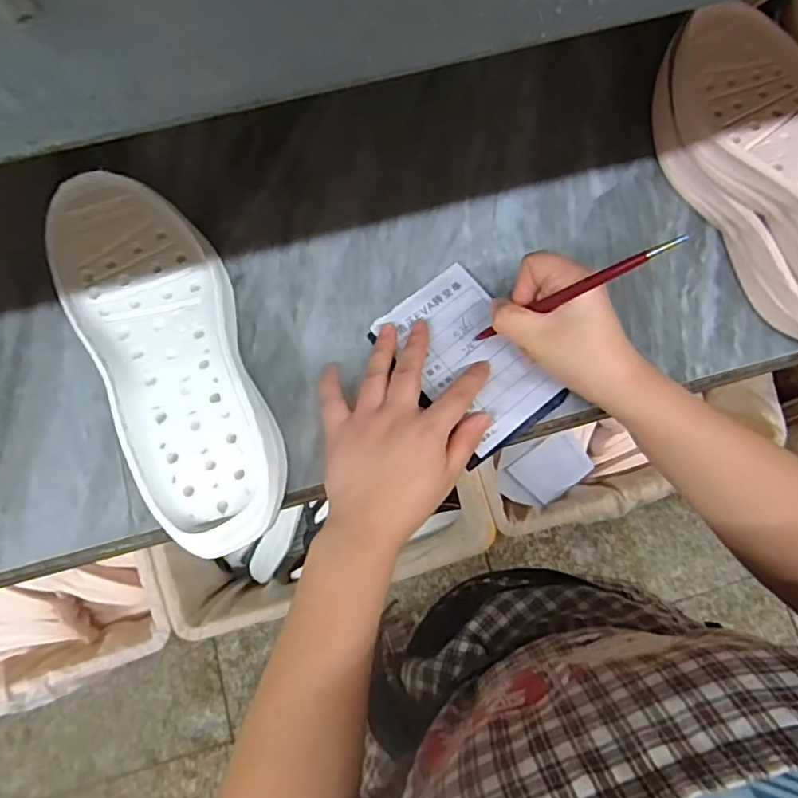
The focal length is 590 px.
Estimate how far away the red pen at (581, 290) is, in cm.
37.8
